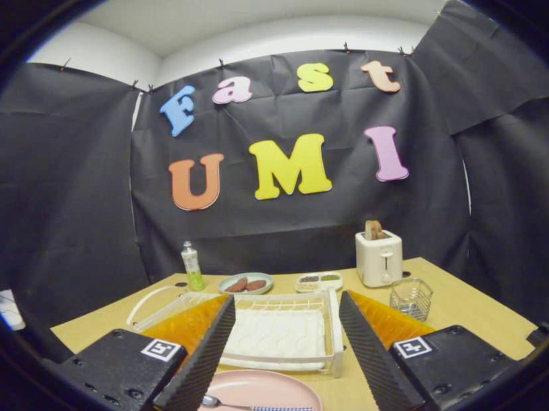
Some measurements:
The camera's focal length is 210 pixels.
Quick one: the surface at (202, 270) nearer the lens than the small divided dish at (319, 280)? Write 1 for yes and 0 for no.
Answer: 0
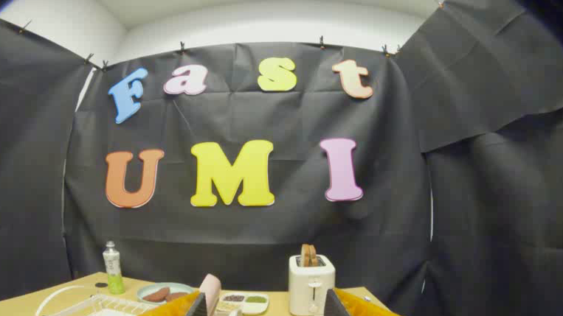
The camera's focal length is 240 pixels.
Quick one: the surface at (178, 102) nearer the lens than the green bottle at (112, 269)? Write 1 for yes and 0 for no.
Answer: 0
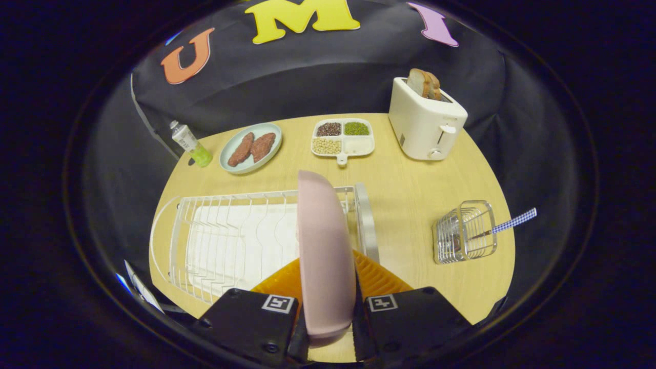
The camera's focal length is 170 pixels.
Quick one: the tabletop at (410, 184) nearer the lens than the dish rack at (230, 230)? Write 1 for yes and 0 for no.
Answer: 0
